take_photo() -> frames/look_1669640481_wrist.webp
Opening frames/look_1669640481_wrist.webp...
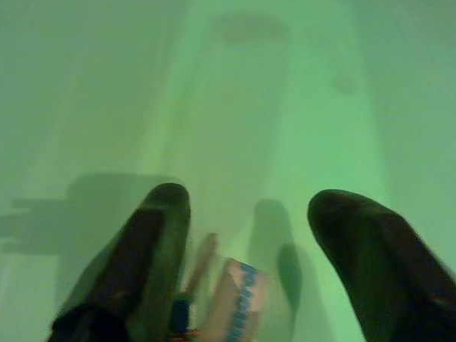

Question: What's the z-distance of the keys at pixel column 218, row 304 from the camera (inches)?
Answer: 4.6 inches

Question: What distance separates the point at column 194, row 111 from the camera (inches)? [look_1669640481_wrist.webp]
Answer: 6.7 inches

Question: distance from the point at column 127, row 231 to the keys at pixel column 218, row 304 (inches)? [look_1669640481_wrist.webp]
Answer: 2.5 inches

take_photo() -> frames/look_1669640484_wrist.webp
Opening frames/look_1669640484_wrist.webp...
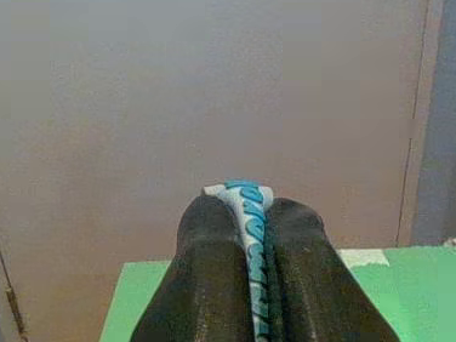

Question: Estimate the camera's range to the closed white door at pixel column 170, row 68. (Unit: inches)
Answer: 32.0 inches

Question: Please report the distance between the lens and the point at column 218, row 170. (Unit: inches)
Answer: 35.8 inches

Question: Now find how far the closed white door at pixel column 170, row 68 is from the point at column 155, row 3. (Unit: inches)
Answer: 4.1 inches

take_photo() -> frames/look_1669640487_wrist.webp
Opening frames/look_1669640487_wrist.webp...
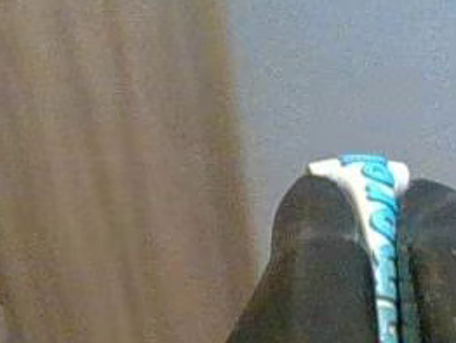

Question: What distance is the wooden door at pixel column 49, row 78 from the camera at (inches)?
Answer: 31.6 inches

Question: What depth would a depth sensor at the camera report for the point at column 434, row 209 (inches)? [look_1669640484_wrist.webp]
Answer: 43.6 inches

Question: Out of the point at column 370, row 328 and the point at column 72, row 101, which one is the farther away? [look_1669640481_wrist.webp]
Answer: the point at column 72, row 101

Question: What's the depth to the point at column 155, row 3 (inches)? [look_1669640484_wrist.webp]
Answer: 30.2 inches

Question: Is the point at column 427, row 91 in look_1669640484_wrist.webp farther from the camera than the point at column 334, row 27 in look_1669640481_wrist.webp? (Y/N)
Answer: Y

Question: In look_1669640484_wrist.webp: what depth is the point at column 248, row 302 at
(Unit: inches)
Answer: 2.6 inches

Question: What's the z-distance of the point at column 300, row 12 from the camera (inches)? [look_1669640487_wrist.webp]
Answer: 18.0 inches

